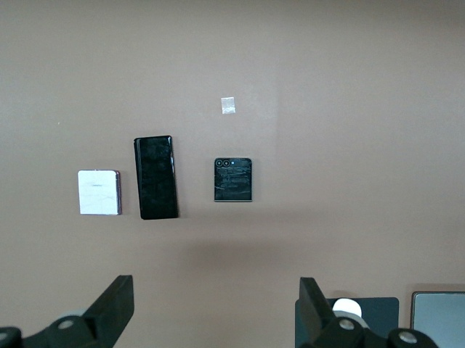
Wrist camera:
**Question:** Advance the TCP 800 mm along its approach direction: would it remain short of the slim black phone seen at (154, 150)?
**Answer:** no

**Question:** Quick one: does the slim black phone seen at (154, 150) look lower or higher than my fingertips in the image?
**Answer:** higher

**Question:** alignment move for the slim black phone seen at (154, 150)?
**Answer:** 141 mm to the left, then 80 mm up

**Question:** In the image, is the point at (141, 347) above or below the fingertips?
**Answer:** below

